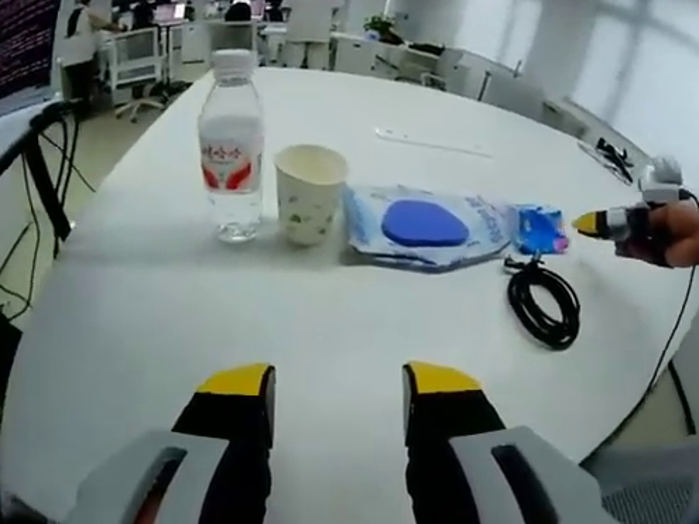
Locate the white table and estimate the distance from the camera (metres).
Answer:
[301,308], 0.247 metres

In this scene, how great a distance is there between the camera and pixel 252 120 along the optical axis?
206mm

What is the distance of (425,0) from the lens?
3609mm

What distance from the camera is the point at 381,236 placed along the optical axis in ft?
1.049

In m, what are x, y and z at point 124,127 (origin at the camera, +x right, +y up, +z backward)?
(-1.995, 1.144, -1.897)

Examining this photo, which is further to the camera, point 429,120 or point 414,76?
point 414,76

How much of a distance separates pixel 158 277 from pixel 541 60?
11.641 feet

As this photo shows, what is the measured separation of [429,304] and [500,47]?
386.9 centimetres

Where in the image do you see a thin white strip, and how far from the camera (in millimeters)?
(432,141), 568 millimeters

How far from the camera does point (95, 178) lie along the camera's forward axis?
4.600ft

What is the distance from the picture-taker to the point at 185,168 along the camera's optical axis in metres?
0.357

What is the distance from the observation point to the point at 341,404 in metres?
0.197

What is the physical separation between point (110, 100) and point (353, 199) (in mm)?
3509

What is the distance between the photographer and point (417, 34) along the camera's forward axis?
13.272 feet

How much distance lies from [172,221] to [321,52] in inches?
109.51

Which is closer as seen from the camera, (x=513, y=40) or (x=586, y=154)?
(x=586, y=154)

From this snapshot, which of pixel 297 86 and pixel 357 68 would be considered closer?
pixel 297 86

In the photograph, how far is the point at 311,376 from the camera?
0.684ft

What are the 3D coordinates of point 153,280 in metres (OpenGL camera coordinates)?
(-0.179, -0.021, -0.232)
